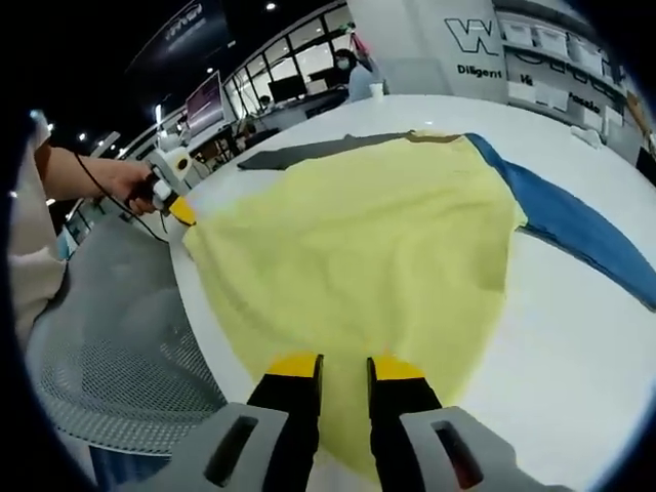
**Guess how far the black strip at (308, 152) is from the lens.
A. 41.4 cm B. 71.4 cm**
A. 41.4 cm

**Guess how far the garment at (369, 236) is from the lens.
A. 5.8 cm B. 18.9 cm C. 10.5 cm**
B. 18.9 cm

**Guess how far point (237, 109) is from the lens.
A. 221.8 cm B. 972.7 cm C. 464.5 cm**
C. 464.5 cm

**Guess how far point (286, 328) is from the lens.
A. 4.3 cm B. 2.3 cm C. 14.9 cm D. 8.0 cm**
C. 14.9 cm

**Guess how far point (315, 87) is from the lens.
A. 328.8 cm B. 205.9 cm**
B. 205.9 cm

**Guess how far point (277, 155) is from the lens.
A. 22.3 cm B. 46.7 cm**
B. 46.7 cm

